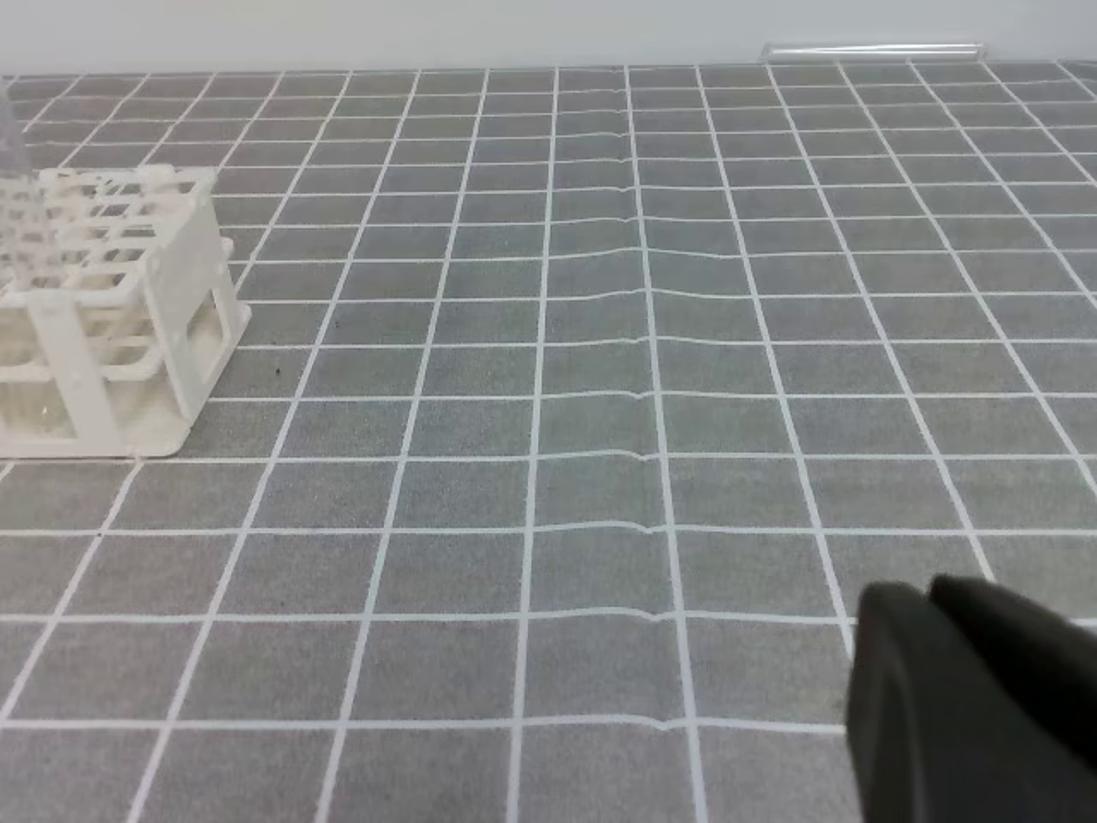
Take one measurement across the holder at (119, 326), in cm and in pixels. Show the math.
Actual size ≈ 11.3 cm
Edge pixels: (125, 170), (125, 456)
Size in pixels = 456 - 170 = 286 px
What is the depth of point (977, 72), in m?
0.687
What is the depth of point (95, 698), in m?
0.296
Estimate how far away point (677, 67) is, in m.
0.716
